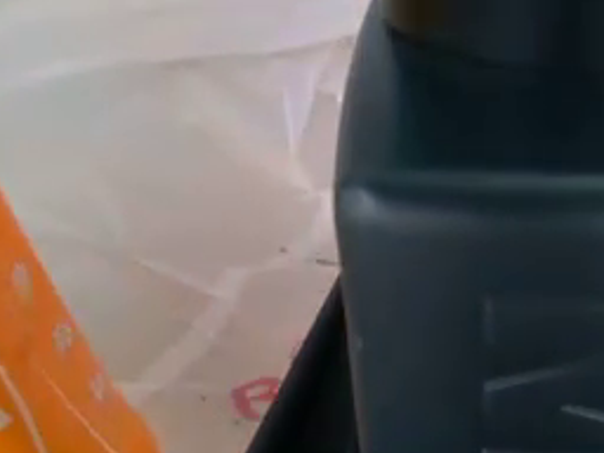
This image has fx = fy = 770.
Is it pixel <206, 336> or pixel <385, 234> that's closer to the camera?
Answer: pixel <385, 234>
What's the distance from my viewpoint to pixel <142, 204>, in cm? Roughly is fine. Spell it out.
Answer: twenty-five centimetres
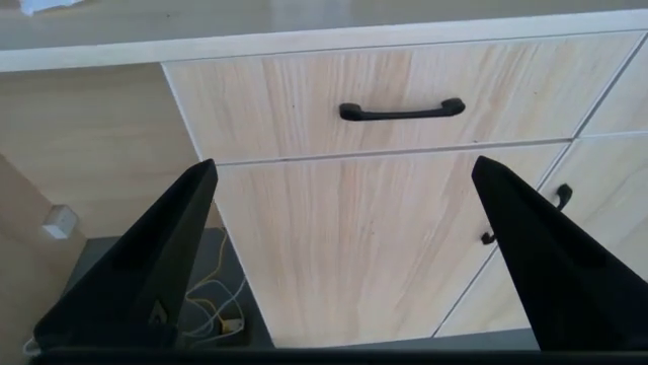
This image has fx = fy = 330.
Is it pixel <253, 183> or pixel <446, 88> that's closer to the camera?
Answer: pixel <446, 88>
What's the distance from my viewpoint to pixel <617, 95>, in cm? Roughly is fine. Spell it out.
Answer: forty-two centimetres
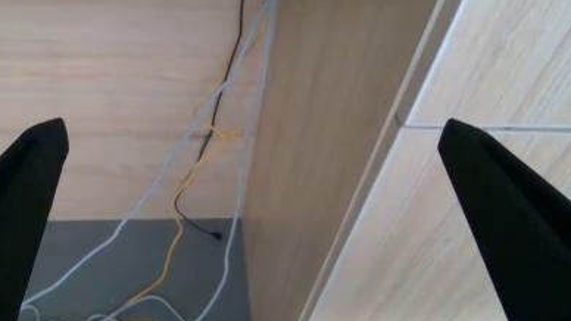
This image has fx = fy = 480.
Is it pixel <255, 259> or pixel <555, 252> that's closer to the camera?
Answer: pixel <555, 252>
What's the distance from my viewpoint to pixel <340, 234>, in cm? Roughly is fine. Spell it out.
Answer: fifty-four centimetres
